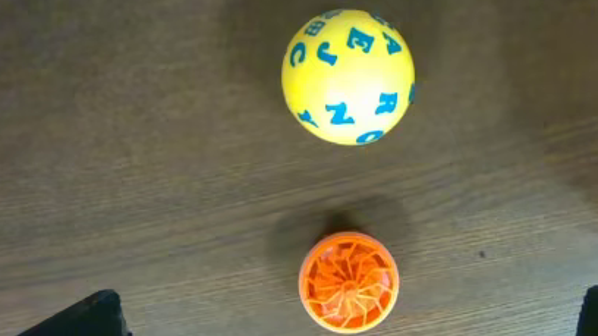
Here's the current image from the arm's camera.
Question: Please say distance from gripper finger tip until the yellow ball.
a. 65 mm b. 134 mm c. 32 mm
Answer: b.

Question: Please say distance from gripper finger tip until the orange toy.
a. 149 mm b. 242 mm
Answer: a.

